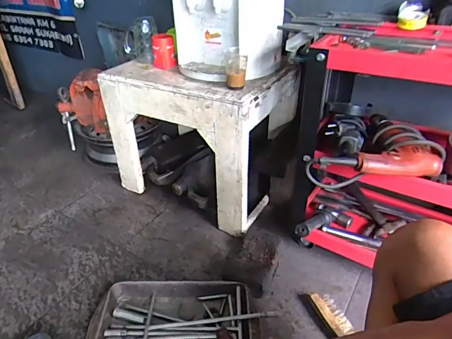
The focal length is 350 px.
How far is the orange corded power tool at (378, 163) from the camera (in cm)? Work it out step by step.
Opposite edges: (314, 160), (442, 160)
Actual span across the view ≈ 24.6 cm
Span in pixels = 442 − 314 = 128 px
Distance = focal length × actual span / span in pixels = 350 × 24.6 / 128 = 67.3 cm
